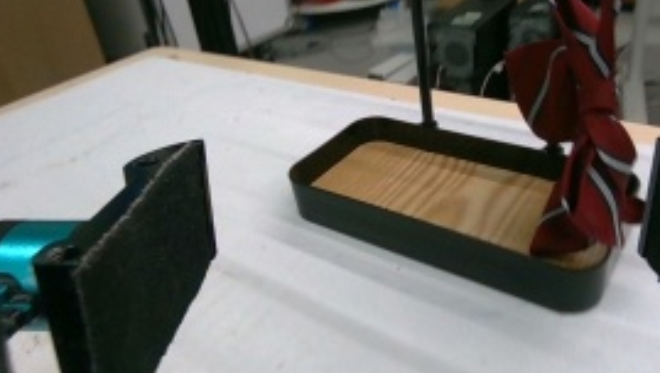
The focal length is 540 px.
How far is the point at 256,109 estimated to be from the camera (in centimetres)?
52.1

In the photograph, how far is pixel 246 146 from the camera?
0.461m

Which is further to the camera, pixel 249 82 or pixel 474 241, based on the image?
pixel 249 82

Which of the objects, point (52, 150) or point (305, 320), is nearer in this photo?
point (305, 320)

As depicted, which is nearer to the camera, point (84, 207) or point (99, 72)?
point (84, 207)

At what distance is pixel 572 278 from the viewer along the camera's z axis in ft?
0.792

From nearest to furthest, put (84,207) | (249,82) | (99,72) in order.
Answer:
(84,207)
(249,82)
(99,72)

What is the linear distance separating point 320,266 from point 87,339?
0.252 meters

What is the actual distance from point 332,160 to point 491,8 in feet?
4.777

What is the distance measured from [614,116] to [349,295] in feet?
0.523

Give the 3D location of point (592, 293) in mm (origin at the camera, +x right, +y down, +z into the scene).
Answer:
(124, 50, 247)

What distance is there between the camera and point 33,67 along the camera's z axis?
6.156 feet

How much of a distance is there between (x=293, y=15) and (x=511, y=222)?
2.630 m

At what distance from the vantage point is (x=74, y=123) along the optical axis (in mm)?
558

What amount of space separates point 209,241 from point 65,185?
1.313 ft

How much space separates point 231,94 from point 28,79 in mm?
1628

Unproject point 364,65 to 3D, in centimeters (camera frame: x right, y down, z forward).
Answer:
(15.6, -54.0, 233.4)

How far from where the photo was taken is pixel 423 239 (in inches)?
11.43

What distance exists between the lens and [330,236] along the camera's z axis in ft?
1.105

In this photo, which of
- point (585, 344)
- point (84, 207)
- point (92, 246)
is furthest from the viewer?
point (84, 207)

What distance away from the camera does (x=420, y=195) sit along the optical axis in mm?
342

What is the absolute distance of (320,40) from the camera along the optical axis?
2.736 m

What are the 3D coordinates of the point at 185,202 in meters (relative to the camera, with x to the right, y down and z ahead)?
(-0.023, 0.002, 0.089)
